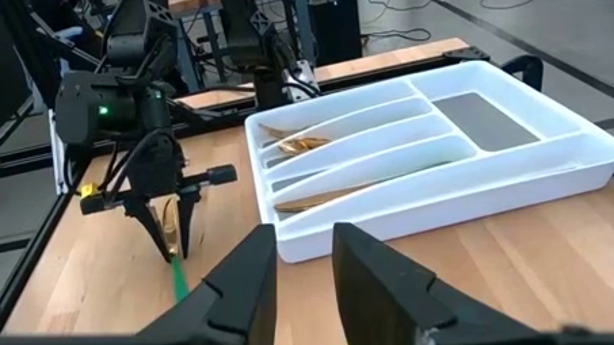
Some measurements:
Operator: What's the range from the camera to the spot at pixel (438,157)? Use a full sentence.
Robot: The camera depth at the spot at pixel (438,157) is 565 mm.
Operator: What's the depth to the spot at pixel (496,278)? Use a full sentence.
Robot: From the look of it, the spot at pixel (496,278) is 435 mm from the camera.
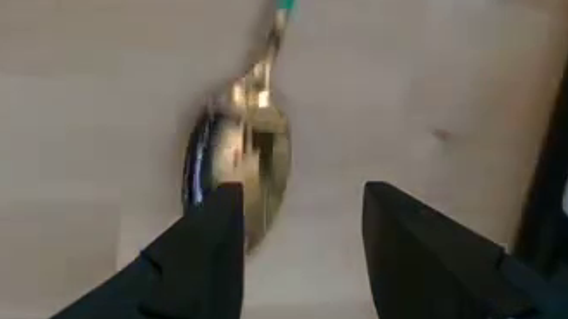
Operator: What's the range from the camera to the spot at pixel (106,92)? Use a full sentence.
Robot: The camera depth at the spot at pixel (106,92) is 197 mm.
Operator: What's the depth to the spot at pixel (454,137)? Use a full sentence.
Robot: From the look of it, the spot at pixel (454,137) is 249 mm from the camera.
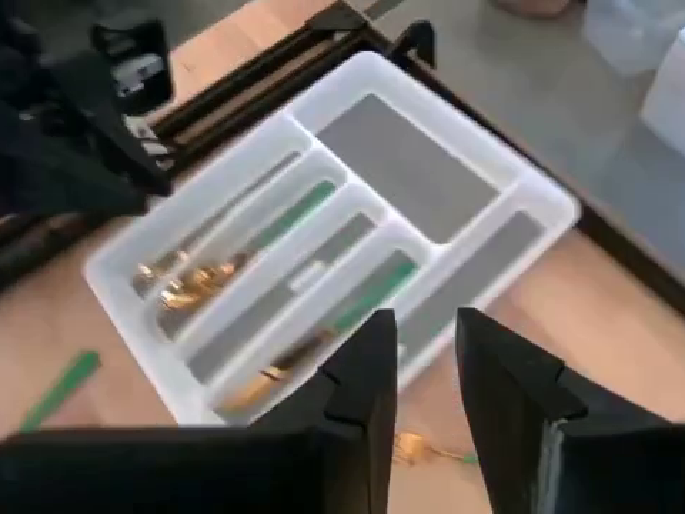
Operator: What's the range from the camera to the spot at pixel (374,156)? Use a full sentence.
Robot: The camera depth at the spot at pixel (374,156) is 520 mm.
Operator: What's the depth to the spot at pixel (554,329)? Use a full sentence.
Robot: From the look of it, the spot at pixel (554,329) is 415 mm from the camera.
